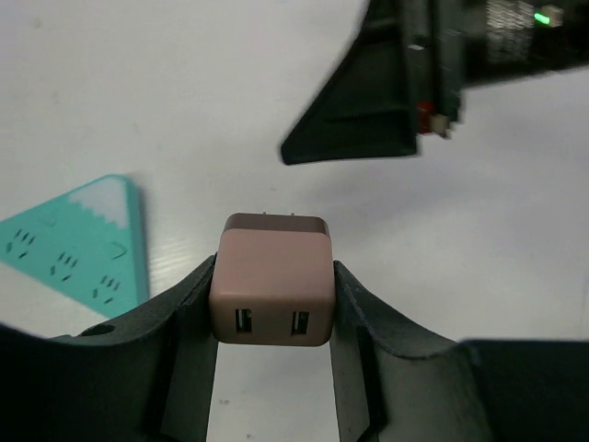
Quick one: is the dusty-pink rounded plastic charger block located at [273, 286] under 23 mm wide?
no

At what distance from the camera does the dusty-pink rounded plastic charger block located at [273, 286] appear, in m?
0.112 m

